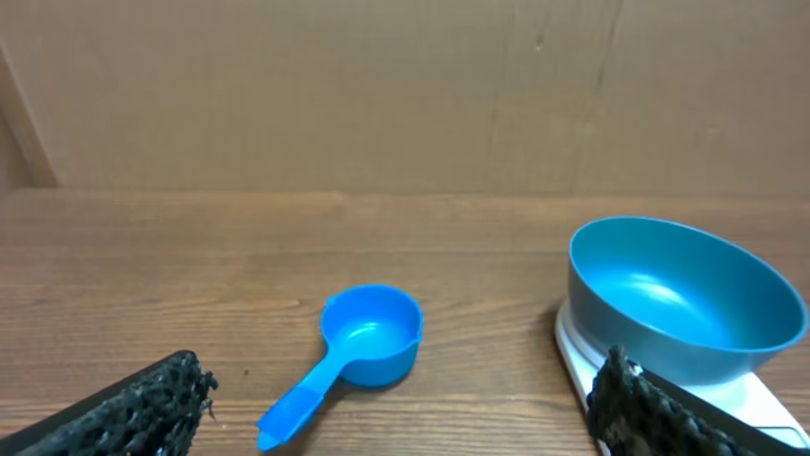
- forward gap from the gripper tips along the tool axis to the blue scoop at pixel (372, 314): 24.4 cm.
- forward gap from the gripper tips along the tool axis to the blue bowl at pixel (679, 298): 25.0 cm.
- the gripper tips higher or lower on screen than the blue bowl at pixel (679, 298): Lower.
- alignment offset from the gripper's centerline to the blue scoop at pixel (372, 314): Left 3.2 cm; down 17.2 cm.
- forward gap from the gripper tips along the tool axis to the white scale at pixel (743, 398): 15.9 cm.
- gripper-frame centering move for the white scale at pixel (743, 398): Right 26.6 cm; down 18.9 cm.
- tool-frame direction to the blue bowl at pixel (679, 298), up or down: Down.
